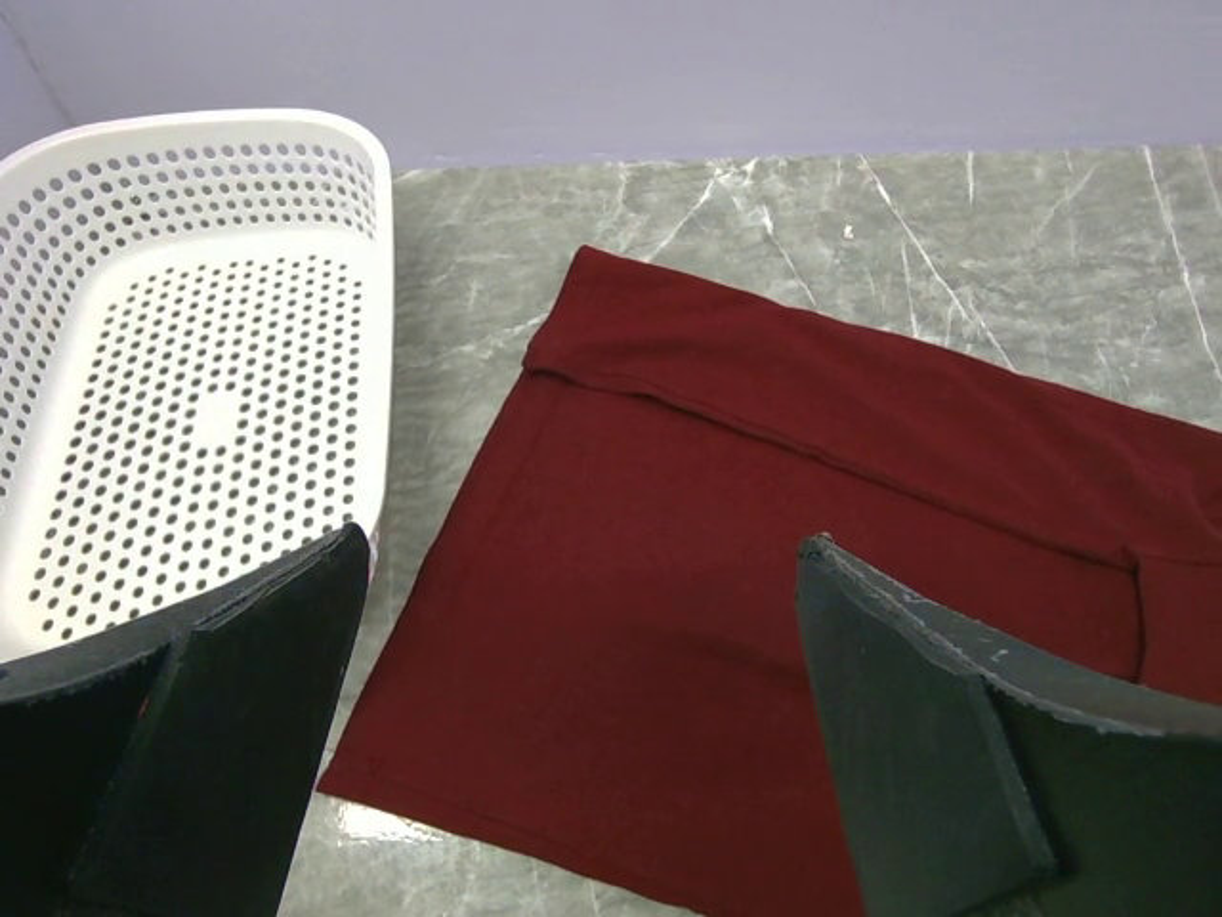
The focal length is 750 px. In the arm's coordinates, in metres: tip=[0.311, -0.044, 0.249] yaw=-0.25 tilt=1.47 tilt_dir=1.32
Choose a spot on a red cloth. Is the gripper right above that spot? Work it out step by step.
Red cloth: at (587, 698)
Where the gripper would land: (582, 785)
Error right in the picture ~ 0.001 m
Error up in the picture ~ 0.041 m
Picture right, in the arm's axes = (cos(yaw), sin(yaw)) = (cos(-0.25), sin(-0.25)) = (0.969, -0.247)
Picture up, in the arm's axes = (-sin(yaw), cos(yaw)) = (0.247, 0.969)
Move = error right * picture right + error up * picture up = 0.001 * (0.969, -0.247) + 0.041 * (0.247, 0.969) = (0.011, 0.039) m
Target = tip + move = (0.311, -0.044) + (0.011, 0.039) = (0.322, -0.005) m
Distance to move = sqrt(0.011**2 + 0.039**2) = 0.041 m
Lined up (within 0.02 m)? 0.041 >= 0.02, so no
